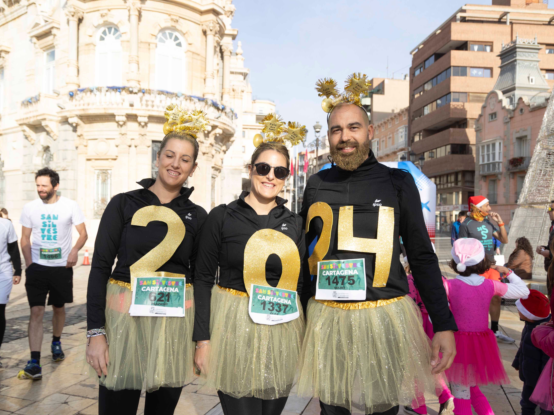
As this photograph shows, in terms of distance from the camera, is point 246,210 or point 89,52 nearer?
point 246,210

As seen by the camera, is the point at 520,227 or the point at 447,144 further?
the point at 447,144

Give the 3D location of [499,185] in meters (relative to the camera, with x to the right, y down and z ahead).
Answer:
(18.25, -1.76, 36.88)

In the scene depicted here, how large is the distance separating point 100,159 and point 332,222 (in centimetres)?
1908

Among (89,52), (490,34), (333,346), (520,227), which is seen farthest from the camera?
(490,34)

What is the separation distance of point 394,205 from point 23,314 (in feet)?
24.5

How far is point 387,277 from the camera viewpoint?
2556 mm

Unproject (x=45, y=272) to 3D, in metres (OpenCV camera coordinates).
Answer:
(-2.72, 0.76, 4.95)

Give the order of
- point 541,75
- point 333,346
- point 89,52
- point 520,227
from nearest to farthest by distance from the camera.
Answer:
point 333,346 → point 520,227 → point 89,52 → point 541,75

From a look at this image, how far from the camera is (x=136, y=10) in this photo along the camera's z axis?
18.9 meters

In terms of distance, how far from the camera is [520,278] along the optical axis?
14.4 ft

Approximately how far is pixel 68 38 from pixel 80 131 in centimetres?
452

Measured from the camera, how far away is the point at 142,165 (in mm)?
19540

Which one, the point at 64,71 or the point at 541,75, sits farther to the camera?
the point at 541,75

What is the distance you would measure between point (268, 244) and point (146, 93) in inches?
719

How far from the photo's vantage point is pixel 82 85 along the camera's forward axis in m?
19.7

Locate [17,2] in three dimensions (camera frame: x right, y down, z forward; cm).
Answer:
(-1489, -1177, 2430)

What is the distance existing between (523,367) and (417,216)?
2.37 metres

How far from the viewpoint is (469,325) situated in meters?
3.60

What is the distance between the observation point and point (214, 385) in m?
2.43

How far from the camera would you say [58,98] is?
2079 cm

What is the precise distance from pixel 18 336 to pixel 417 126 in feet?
170

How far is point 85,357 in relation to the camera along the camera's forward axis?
2.64 m
